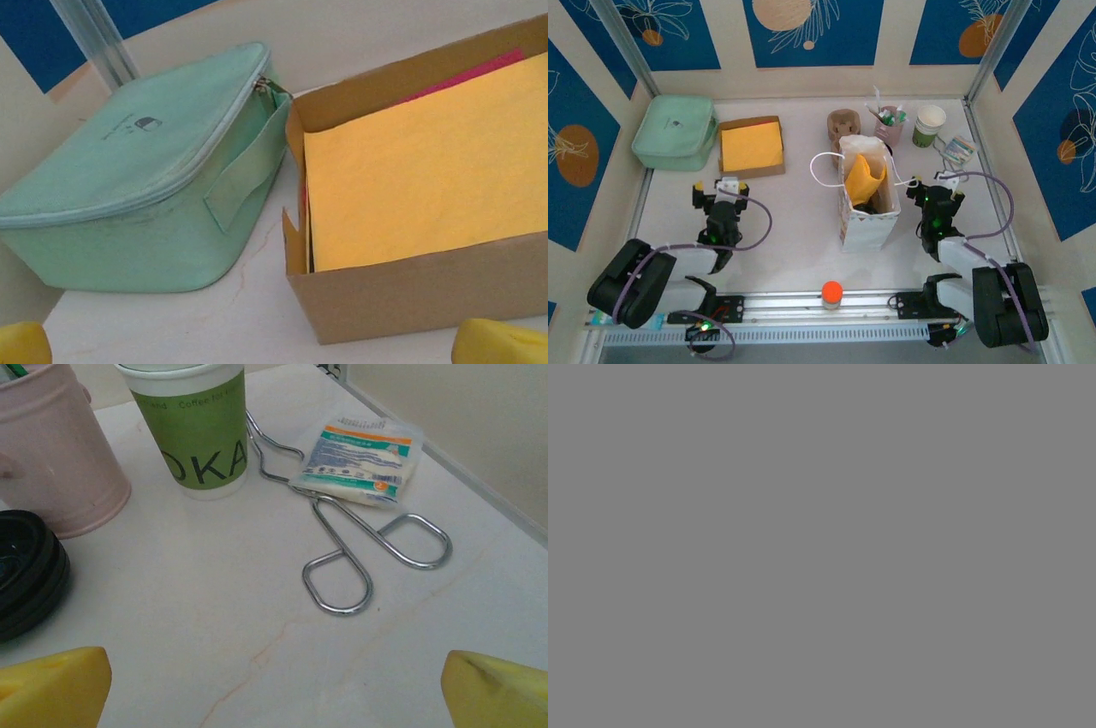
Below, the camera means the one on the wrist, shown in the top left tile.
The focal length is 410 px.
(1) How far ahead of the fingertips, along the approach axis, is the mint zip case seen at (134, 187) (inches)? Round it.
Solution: 7 in.
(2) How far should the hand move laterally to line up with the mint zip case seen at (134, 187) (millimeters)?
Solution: Left by 74 mm.
